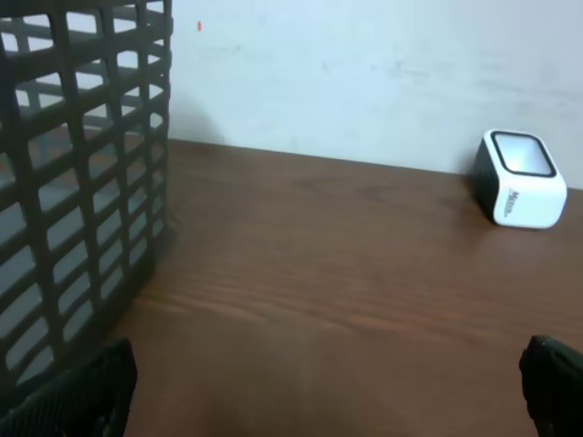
Operator: distance camera the scanner at (521,180)
Robot: 0.449 meters
Operator: distance camera the surface at (142,346)
Robot: 0.298 meters
Operator: distance camera the surface at (135,340)
Robot: 0.302 meters
